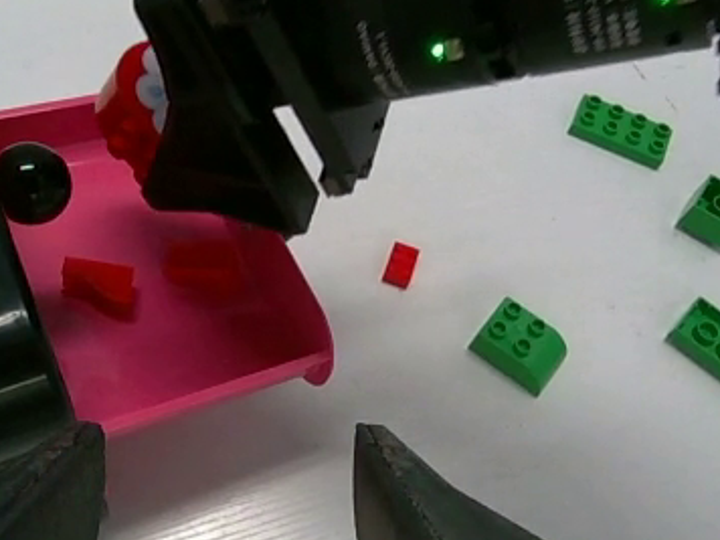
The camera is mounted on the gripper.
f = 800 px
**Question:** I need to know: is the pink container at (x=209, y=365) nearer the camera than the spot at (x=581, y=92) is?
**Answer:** yes

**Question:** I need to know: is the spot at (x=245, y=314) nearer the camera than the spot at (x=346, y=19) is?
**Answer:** no

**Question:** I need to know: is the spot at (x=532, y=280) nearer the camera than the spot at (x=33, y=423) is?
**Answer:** no

